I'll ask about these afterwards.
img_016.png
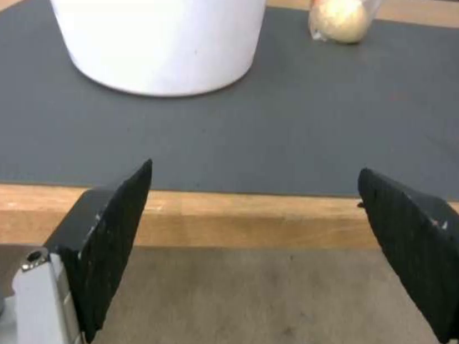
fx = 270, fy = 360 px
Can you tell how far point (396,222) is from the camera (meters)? Estimated at 0.10 m.
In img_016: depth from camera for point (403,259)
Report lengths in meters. Roughly 0.09 m from the viewpoint.
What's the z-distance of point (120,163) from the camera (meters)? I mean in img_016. 0.17 m from the camera.
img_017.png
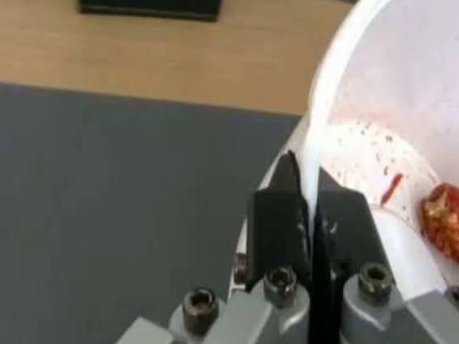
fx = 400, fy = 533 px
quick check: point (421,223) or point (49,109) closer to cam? Going with point (421,223).
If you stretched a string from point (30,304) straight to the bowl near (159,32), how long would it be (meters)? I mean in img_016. Somewhere around 0.16 m.
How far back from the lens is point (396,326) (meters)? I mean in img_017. It's roughly 0.08 m from the lens.
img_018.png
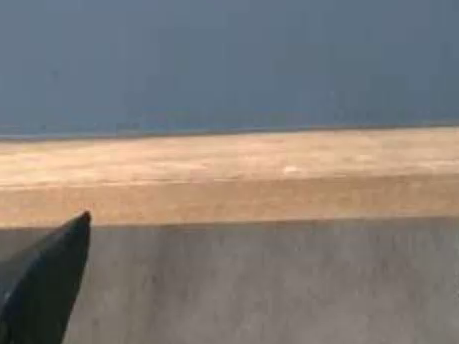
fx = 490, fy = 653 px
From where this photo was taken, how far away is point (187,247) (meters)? It's about 0.99 m away.
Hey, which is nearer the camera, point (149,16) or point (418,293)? Point (149,16) is in front.
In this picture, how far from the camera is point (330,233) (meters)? Maybe 0.99 m.
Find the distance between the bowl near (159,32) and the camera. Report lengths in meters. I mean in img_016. That's 0.19 m.
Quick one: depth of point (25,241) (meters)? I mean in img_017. It's about 0.37 m away.
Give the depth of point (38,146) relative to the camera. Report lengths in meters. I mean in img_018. It's about 0.18 m away.
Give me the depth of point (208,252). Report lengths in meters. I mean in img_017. It's about 0.42 m away.
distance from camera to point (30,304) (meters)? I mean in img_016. Looks like 0.07 m.
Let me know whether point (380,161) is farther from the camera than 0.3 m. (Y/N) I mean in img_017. N
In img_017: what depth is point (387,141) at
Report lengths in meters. The camera is 0.22 m from point (387,141).
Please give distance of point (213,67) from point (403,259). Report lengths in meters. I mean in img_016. ~0.17 m
